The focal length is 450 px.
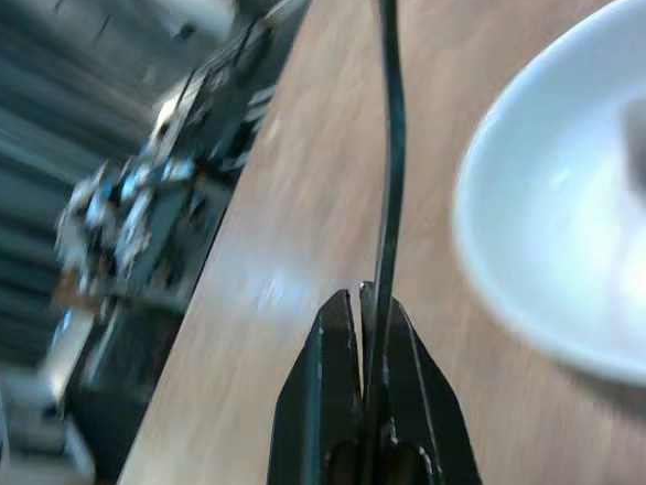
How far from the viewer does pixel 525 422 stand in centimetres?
16.6

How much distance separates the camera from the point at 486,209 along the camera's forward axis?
0.565ft

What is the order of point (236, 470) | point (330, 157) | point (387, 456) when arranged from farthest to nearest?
point (330, 157) → point (236, 470) → point (387, 456)

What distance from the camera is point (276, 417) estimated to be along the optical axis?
7.4 centimetres

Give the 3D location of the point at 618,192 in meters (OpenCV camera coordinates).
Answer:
(0.105, -0.018, 0.161)

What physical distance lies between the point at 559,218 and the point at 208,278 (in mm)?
393

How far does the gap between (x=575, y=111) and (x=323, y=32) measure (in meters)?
0.435

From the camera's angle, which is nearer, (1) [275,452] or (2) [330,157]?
(1) [275,452]

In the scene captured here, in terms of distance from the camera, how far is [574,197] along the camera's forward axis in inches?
6.74

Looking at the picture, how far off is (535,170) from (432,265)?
73 millimetres

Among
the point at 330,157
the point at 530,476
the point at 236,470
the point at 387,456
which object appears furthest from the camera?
the point at 330,157

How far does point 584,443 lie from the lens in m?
0.149

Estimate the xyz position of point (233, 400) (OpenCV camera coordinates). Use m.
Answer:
(-0.068, 0.120, 0.341)

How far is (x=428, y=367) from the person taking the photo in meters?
0.077

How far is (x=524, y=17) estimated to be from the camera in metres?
0.273

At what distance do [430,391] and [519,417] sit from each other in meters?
0.119

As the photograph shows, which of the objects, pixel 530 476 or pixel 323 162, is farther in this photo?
pixel 323 162

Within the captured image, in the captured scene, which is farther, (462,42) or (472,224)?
(462,42)

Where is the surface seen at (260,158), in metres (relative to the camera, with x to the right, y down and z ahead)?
(-0.073, -0.099, 0.530)

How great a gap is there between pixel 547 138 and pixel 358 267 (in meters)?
0.140

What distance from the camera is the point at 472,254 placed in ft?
0.525

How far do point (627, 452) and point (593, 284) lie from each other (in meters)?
0.052

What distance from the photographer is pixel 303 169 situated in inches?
16.65
